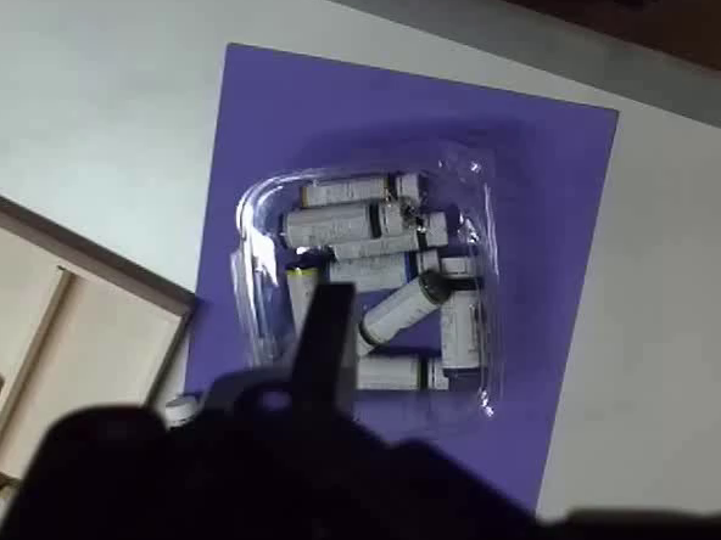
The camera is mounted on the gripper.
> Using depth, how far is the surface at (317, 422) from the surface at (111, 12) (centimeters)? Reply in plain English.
As the crow flies, the surface at (317, 422) to the surface at (111, 12) is 53.6 cm.
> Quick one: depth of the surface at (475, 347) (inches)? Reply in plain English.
The z-distance from the camera to the surface at (475, 347) is 22.7 in.
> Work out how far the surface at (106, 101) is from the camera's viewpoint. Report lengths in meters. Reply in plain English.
In this image, the depth of the surface at (106, 101) is roughly 0.604 m.
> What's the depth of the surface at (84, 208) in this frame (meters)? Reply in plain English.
Relative to the camera, the surface at (84, 208) sits at a depth of 0.623 m.
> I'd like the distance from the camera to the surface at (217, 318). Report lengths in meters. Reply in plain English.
The camera is separated from the surface at (217, 318) by 0.629 m.
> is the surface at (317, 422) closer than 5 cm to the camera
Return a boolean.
false
